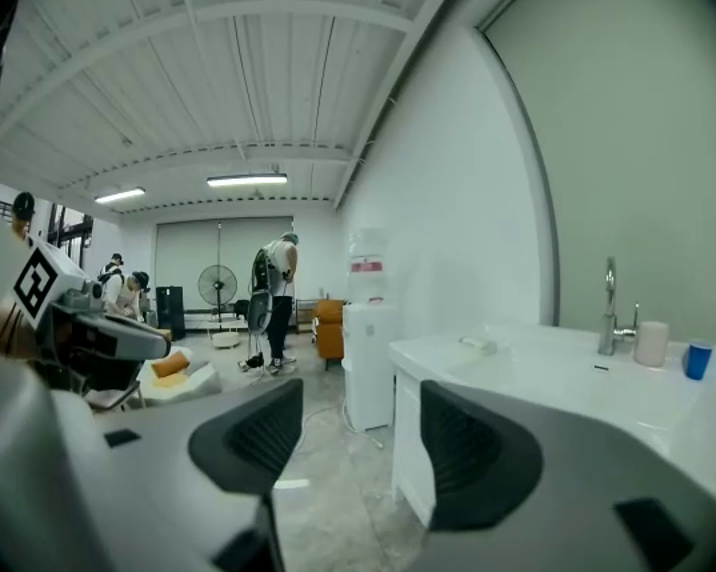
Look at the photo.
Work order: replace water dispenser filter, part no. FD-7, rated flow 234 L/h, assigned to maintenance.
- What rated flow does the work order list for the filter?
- The work order lists a rated flow of 234 L/h.
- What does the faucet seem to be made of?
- Shiny metal
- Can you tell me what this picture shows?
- A wide-angle view past two dark gripper fingers into a bright white-walled room, with a sink on the right, a water dispenser in the middle and a few people in the background.
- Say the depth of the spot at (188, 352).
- 172 centimetres
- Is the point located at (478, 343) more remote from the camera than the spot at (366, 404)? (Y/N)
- N
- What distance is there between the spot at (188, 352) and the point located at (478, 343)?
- 253 centimetres
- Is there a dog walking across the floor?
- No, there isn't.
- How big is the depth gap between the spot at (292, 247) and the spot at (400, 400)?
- 144 centimetres
